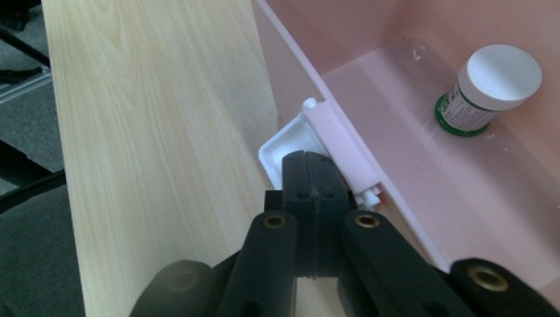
Prompt: Could you estimate how far the white latch at <330, 135> is from the camera?
Response: 80 mm

Prompt: distance camera the white cap at <505, 68>
Response: 169 mm

Prompt: How far away does the spot at <44, 258> sit from the point where this was shot?
Response: 284 mm

Prompt: What's the length of the vector from the white latch at <330, 135> to the white cap at <505, 68>?
Response: 157 mm

Prompt: In terms of distance to the camera, which is greater: the spot at <65, 248> or the spot at <403, 169>?
Response: the spot at <65, 248>

Prompt: Camera distance of the spot at <77, 198>?
Response: 230 mm

Prompt: Could you estimate how far the spot at <45, 252> is from the camera?
Response: 286 mm

